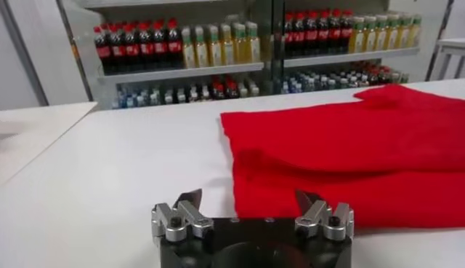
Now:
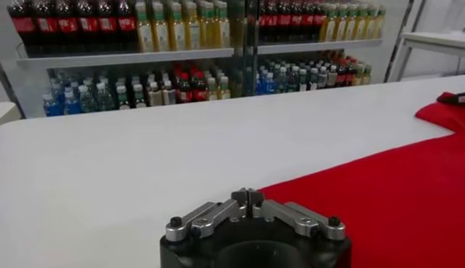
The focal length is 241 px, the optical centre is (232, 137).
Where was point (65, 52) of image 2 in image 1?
[129, 70]
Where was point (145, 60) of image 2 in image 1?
[189, 74]
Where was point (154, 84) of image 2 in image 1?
[195, 95]
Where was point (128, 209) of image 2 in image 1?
[150, 151]
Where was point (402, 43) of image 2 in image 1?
[440, 50]
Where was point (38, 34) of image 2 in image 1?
[112, 58]
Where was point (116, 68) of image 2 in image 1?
[166, 82]
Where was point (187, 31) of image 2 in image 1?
[223, 50]
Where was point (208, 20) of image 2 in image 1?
[240, 40]
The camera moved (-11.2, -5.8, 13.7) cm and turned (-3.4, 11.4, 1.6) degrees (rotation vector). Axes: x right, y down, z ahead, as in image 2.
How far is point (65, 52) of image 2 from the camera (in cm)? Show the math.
In image 1: (129, 70)
Lens distortion: small
With the camera's turn undone = (129, 70) rotated by (3.4, -11.4, -1.6) degrees = (61, 49)
Disparity in x = 61 - 65 = -4 px, too small to triangulate
Depth ~ 97.1 cm
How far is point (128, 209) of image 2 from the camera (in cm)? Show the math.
In image 1: (150, 151)
Lens distortion: small
With the camera's turn undone = (150, 151) rotated by (3.4, -11.4, -1.6) degrees = (92, 140)
Disparity in y = 140 - 209 = -69 px
Pixels from centre = 140 - 137 = 3 px
Depth = (focal length * move down - pixels from centre * move ahead) / disparity = (241 * (-5.8) - 3 * 13.7) / (-69) = (-1397.8 - 41.1) / (-69) = -1438.9 / (-69) = 20.9 cm
